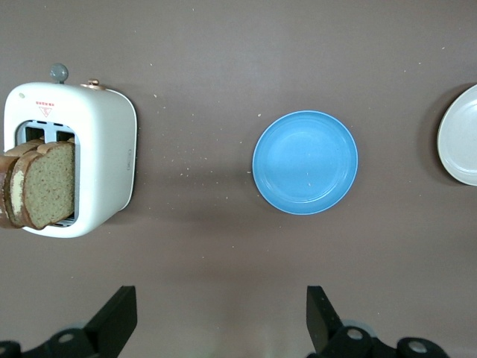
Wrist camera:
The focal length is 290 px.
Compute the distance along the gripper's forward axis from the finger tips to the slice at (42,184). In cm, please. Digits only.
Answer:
20.2
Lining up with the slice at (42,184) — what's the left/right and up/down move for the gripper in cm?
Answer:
24.2 left and 4.2 up
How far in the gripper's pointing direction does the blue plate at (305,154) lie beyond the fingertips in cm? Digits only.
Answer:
40.1
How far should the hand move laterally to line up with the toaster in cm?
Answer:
19.4 left
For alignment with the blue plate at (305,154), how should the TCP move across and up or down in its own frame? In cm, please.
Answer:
13.5 right and 8.0 up
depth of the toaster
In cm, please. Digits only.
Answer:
38.9
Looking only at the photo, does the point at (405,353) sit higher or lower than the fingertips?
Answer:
lower
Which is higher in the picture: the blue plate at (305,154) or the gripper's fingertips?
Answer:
the blue plate at (305,154)
